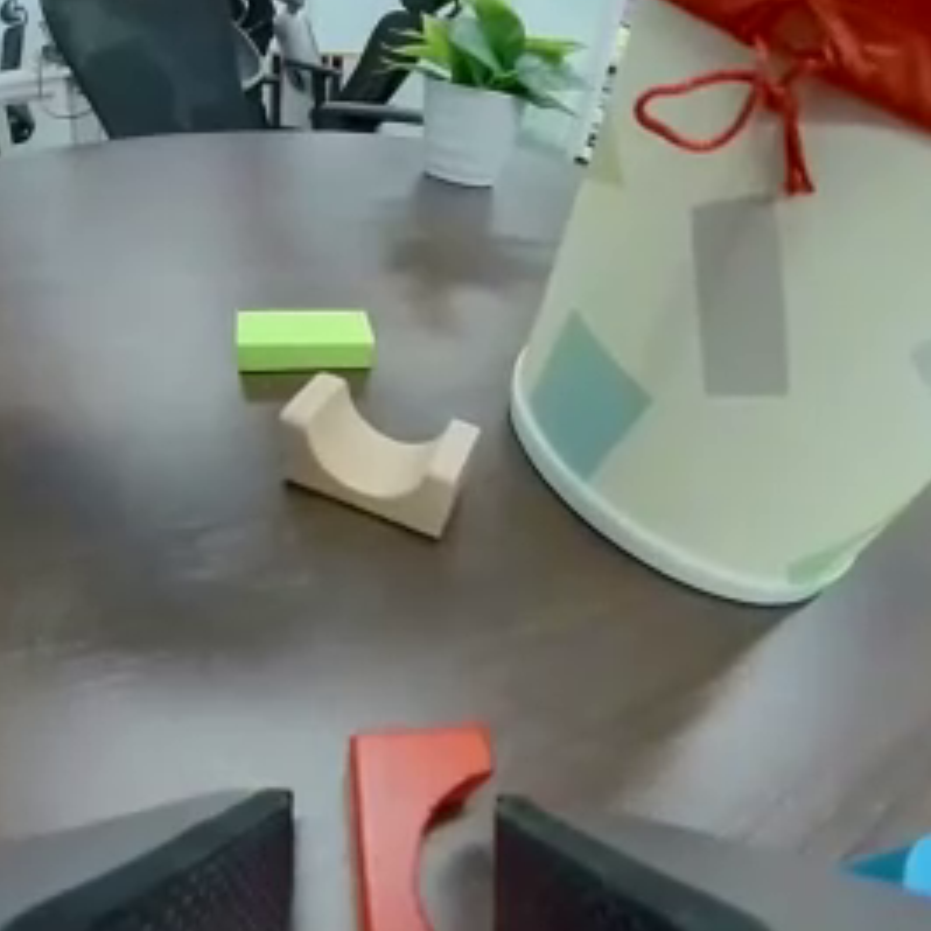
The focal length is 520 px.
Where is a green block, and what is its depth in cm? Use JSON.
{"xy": [271, 337], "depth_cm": 21.8}
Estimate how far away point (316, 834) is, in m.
0.11
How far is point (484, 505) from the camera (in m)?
0.19
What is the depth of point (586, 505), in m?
0.19
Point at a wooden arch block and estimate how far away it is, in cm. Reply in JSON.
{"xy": [341, 456], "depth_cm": 17.6}
